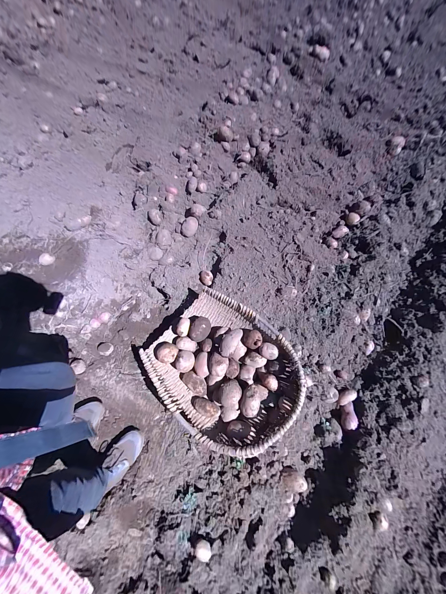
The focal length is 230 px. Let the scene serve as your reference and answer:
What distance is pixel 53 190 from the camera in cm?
123.9

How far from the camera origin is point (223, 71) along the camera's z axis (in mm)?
1735

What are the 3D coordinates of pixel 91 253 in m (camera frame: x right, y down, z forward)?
(-0.618, -0.207, 1.073)

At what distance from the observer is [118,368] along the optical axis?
96.2 centimetres

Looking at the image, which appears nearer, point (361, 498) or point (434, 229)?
point (361, 498)

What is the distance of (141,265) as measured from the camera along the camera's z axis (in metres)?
1.129

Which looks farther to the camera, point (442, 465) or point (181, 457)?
point (442, 465)

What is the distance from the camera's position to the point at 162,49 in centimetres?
177.4

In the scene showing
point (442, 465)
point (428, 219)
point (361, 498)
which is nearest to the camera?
point (361, 498)

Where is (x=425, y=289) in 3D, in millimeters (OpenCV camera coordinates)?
(1039, -38, 1171)

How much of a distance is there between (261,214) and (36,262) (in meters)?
1.156

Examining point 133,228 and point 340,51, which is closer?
point 133,228

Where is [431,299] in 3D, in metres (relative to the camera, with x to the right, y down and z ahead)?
(1.033, 0.011, 1.126)

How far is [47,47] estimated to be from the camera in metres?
1.705

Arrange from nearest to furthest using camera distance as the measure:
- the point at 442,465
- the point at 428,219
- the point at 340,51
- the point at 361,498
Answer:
the point at 361,498, the point at 442,465, the point at 428,219, the point at 340,51

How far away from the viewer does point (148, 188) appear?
50.33 inches

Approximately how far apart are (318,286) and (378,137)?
125.0 centimetres

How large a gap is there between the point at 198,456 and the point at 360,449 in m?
0.631

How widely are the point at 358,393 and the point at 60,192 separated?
1.794 metres

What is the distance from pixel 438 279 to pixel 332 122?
1241 mm

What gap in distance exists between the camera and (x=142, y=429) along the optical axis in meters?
0.936

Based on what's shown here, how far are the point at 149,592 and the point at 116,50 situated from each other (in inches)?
118.75

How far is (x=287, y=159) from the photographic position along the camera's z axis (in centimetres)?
143.3
